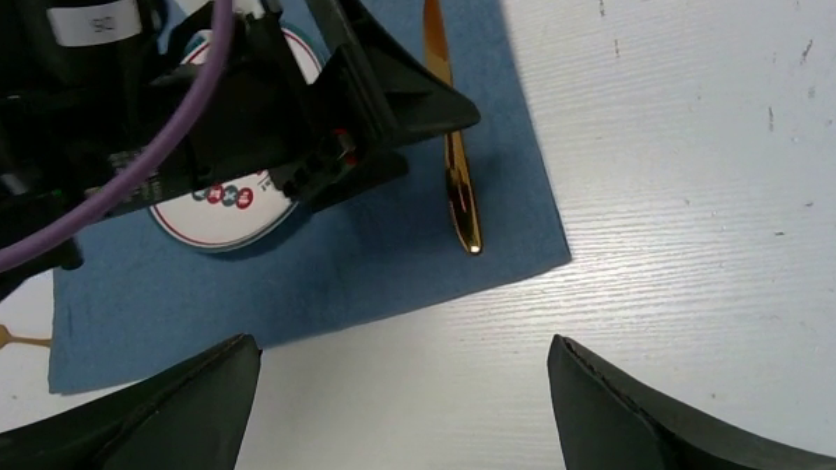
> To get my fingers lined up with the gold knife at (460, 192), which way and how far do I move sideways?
That's 2.9 cm right.
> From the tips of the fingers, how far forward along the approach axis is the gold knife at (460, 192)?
Estimated 20.9 cm.
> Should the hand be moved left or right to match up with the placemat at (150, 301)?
left
